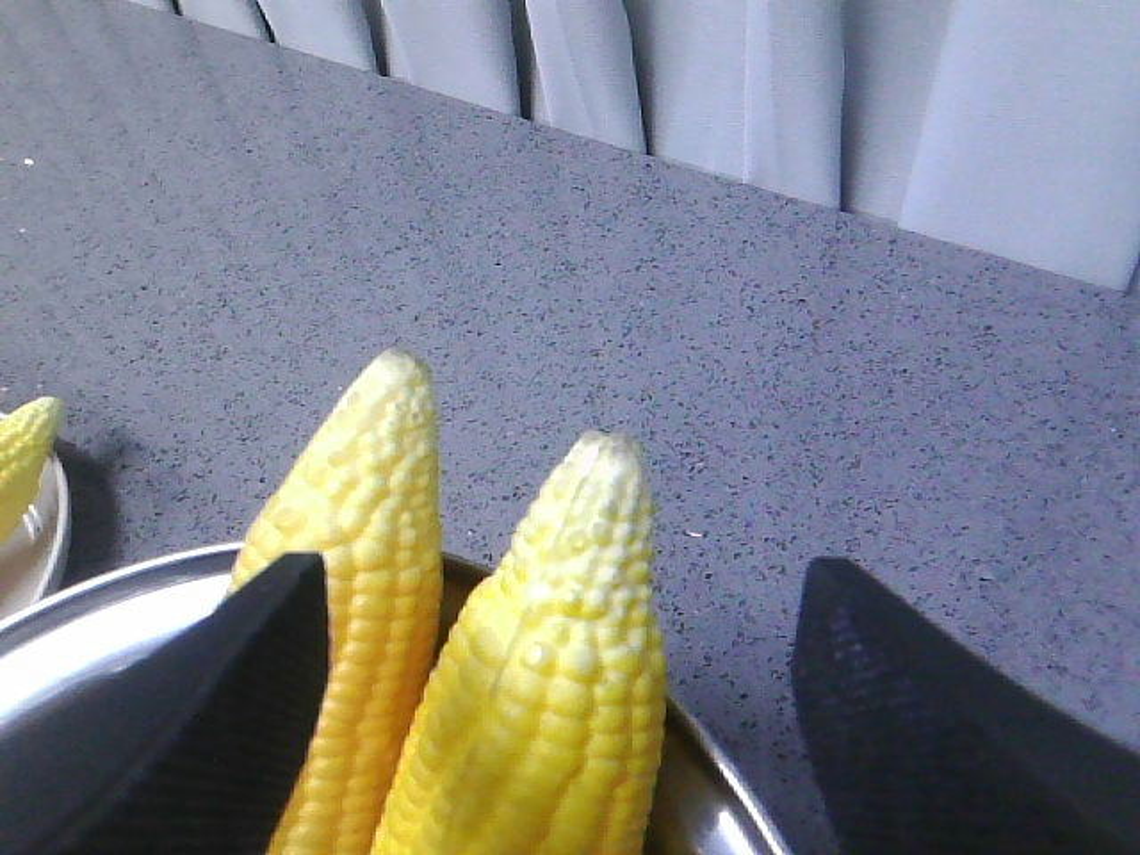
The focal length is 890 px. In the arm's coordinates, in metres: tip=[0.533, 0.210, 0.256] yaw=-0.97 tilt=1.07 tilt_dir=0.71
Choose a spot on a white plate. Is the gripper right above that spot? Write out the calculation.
White plate: pixel (32, 556)
Where the gripper would land: (599, 683)
Offset right in the image ≈ -0.252 m
Offset up in the image ≈ 0.128 m
Image right, in the arm's axes = (cos(yaw), sin(yaw)) = (cos(-0.97), sin(-0.97)) = (0.565, -0.825)
Image up, in the arm's axes = (-sin(yaw), cos(yaw)) = (0.825, 0.565)
Move = offset right × image right + offset up × image up = -0.252 × (0.565, -0.825) + 0.128 × (0.825, 0.565) = (-0.037, 0.280) m
Goal = tip + move = (0.533, 0.210) + (-0.037, 0.280) = (0.496, 0.490) m
Distance to move = √((-0.037)² + 0.280²) = 0.282 m
Lined up (within 0.02 m)? 0.282 ≥ 0.02, so no
